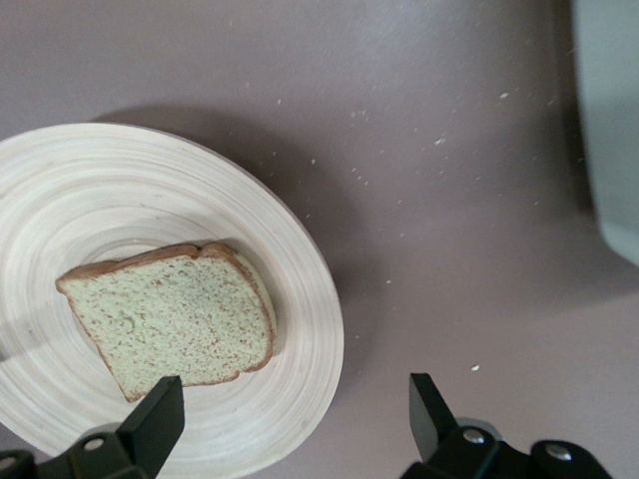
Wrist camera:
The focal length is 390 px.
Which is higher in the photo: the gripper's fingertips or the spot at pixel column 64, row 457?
the gripper's fingertips
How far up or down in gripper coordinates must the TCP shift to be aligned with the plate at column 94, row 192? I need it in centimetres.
8.1cm up
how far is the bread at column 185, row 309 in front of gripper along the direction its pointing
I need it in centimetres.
11.4cm
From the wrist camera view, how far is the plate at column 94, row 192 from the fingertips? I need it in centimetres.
19.4cm
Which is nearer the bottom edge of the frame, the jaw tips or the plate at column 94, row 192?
the jaw tips
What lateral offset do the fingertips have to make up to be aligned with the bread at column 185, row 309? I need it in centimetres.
8.6cm left
